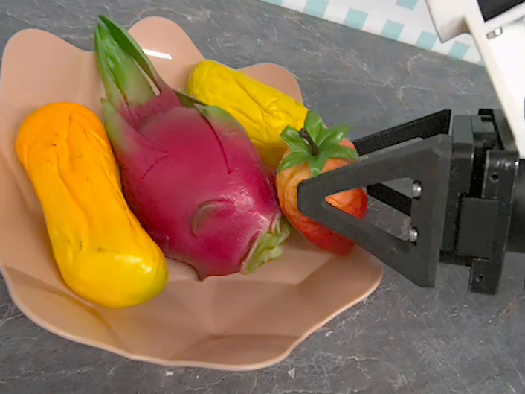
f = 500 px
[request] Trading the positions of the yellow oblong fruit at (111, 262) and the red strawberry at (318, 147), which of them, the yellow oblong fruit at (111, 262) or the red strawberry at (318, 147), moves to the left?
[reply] the red strawberry
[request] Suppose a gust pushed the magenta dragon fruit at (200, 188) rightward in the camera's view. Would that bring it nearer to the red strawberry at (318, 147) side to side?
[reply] yes
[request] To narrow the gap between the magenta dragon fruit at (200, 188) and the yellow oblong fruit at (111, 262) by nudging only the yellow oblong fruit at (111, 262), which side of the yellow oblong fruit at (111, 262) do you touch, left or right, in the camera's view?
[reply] left
